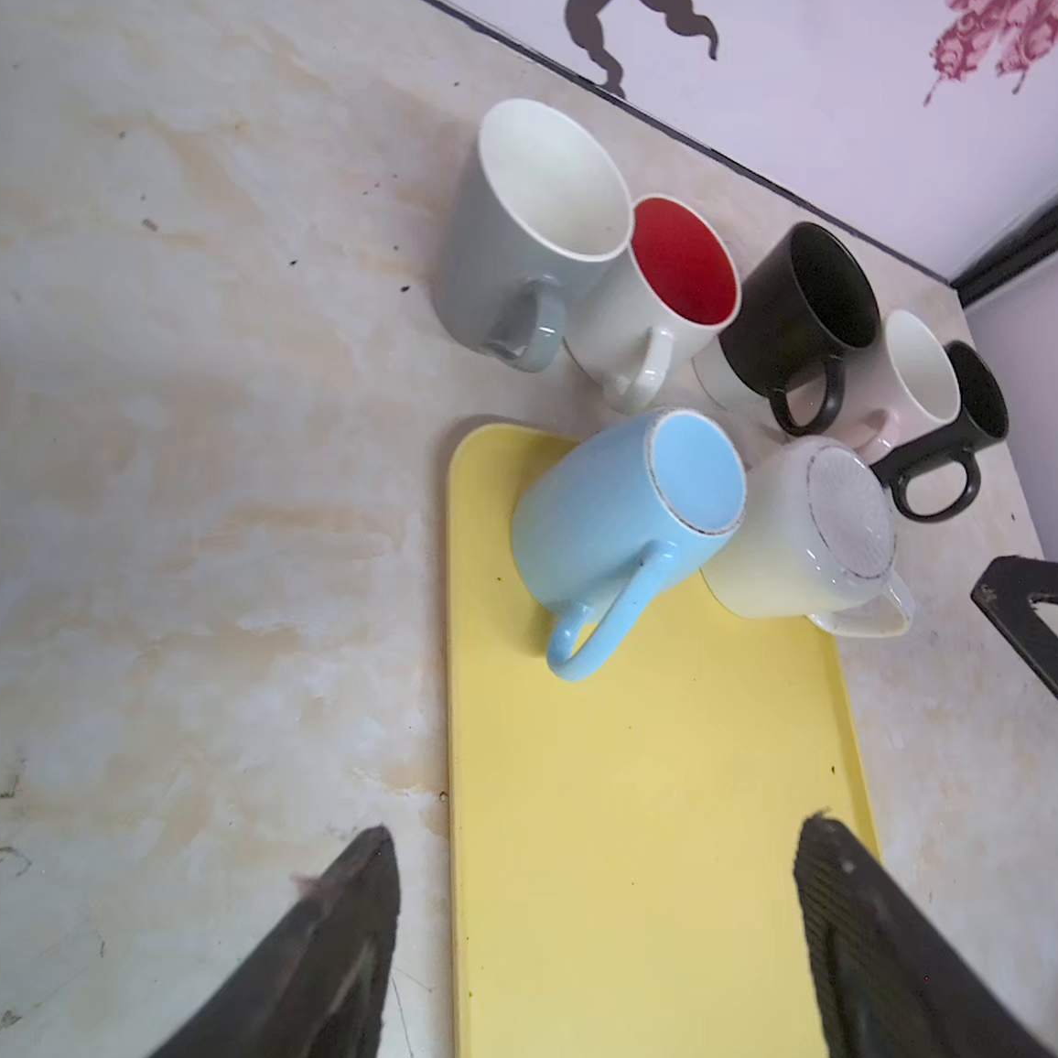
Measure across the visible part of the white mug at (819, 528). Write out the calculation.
Actual span ≈ 9.4 cm
Edges: (803, 615), (837, 442)
Span in the image = √((837 − 803)² + (615 − 442)²) = 176 px
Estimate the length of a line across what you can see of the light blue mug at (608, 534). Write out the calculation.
Actual span ≈ 12.0 cm
Edges: (539, 602), (719, 427)
Span in the image = √((719 − 539)² + (602 − 427)²) = 251 px
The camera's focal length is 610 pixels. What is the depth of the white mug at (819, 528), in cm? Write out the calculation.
Distance = focal length × actual span ÷ span in the image = 610 × 9.4 ÷ 176 = 32.6 cm
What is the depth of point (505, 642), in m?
0.303
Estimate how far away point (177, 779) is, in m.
0.222
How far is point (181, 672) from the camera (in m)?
0.233
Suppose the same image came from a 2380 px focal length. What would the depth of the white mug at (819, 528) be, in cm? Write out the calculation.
Distance = focal length × actual span ÷ span in the image = 2380 × 9.4 ÷ 176 = 127.1 cm
